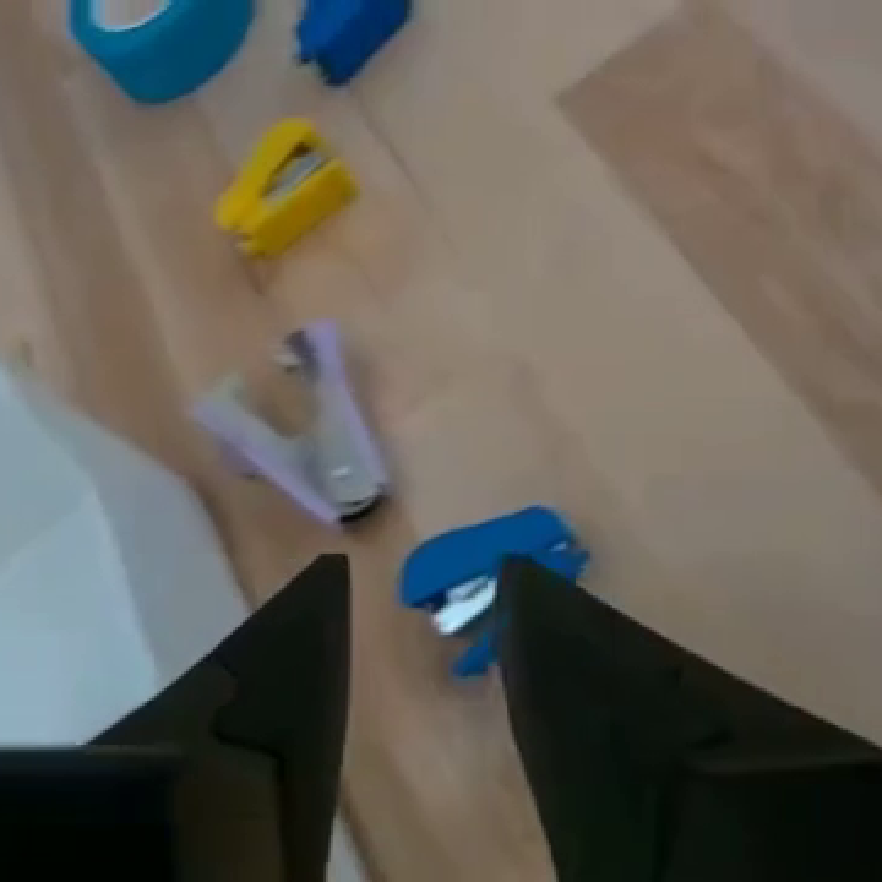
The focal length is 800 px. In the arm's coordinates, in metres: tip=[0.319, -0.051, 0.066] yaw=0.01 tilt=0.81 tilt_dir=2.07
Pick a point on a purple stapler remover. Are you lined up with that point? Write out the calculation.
Purple stapler remover: pixel (319, 464)
Going straight down, the gripper lands at: (554, 642)
Error right in the image ~ -0.052 m
Error up in the image ~ 0.045 m
Image right, in the arm's axes = (cos(yaw), sin(yaw)) = (cos(0.01), sin(0.01)) = (1.000, 0.010)
Image up, in the arm's axes = (-sin(yaw), cos(yaw)) = (-0.010, 1.000)
Move = error right * image right + error up * image up = -0.052 * (1.000, 0.010) + 0.045 * (-0.010, 1.000) = (-0.052, 0.044) m
New position = tip + move = (0.319, -0.051) + (-0.052, 0.044) = (0.267, -0.007) m
Length of the move = sqrt((-0.052)**2 + 0.044**2) = 0.068 m
Lined up (within 0.02 m)? 0.068 >= 0.02, so no
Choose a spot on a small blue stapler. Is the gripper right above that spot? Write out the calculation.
Small blue stapler: pixel (452, 567)
Going straight down, the gripper lands at: (554, 642)
Error right in the image ~ -0.017 m
Error up in the image ~ 0.015 m
Image right, in the arm's axes = (cos(yaw), sin(yaw)) = (cos(0.01), sin(0.01)) = (1.000, 0.010)
Image up, in the arm's axes = (-sin(yaw), cos(yaw)) = (-0.010, 1.000)
Move = error right * image right + error up * image up = -0.017 * (1.000, 0.010) + 0.015 * (-0.010, 1.000) = (-0.017, 0.015) m
New position = tip + move = (0.319, -0.051) + (-0.017, 0.015) = (0.302, -0.036) m
Length of the move = sqrt((-0.017)**2 + 0.015**2) = 0.023 m
Lined up (within 0.02 m)? 0.023 >= 0.02, so no
